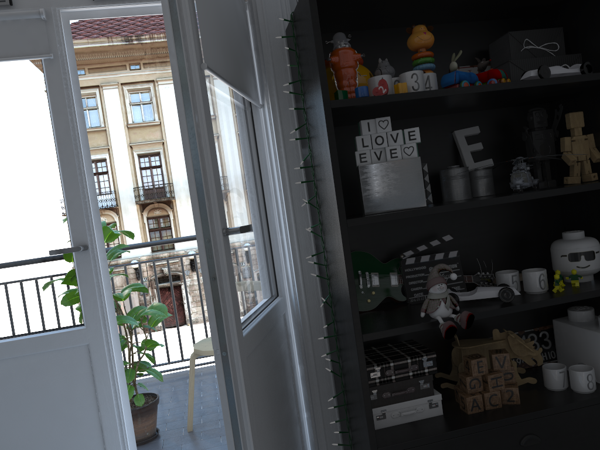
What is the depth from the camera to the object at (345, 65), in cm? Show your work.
Edge pixels: (338, 32), (355, 97)
Actual span across the line of sight ≈ 18.5 cm
Apparent span = sqrt((355 - 338)^2 + (97 - 32)^2) = 67 px
Focal length ≈ 520 px
Depth = focal length * actual span / apparent span = 520 * 18.5 / 67 = 143.6 cm
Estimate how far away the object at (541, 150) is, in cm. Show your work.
Edge pixels: (545, 108), (538, 187)
Actual span across the line of sight ≈ 25.1 cm
Apparent span = sqrt((545 - 538)^2 + (187 - 108)^2) = 79 px
Depth = focal length * actual span / apparent span = 520 * 25.1 / 79 = 165.2 cm
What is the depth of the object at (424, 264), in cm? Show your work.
Edge pixels: (401, 275), (460, 261)
Actual span across the line of sight ≈ 19.3 cm
Apparent span = sqrt((460 - 401)^2 + (275 - 261)^2) = 61 px
Depth = focal length * actual span / apparent span = 520 * 19.3 / 61 = 164.5 cm
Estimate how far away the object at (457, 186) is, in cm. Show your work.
Edge pixels: (453, 165), (457, 201)
Actual span across the line of sight ≈ 11.5 cm
Apparent span = sqrt((457 - 453)^2 + (201 - 165)^2) = 36 px
Depth = focal length * actual span / apparent span = 520 * 11.5 / 36 = 166.1 cm
